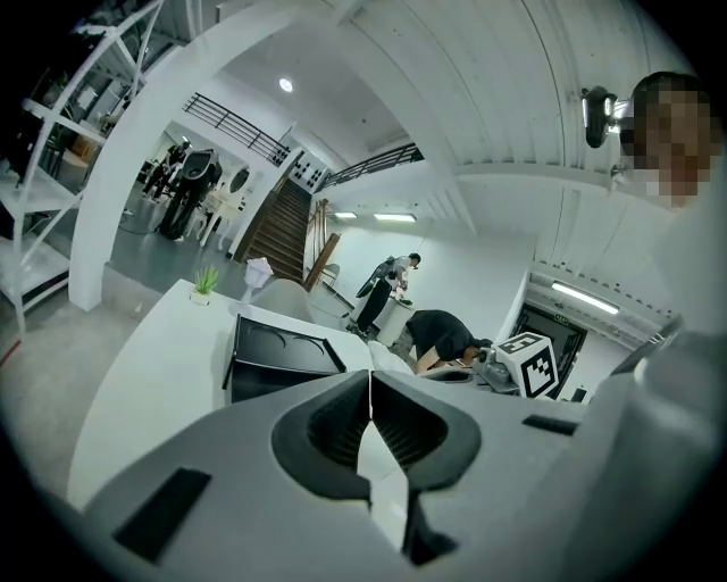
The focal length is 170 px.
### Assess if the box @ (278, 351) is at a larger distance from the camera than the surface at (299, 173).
No

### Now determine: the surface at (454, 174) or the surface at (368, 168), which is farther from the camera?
The surface at (368, 168)

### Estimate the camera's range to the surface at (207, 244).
Approx. 2.07 m

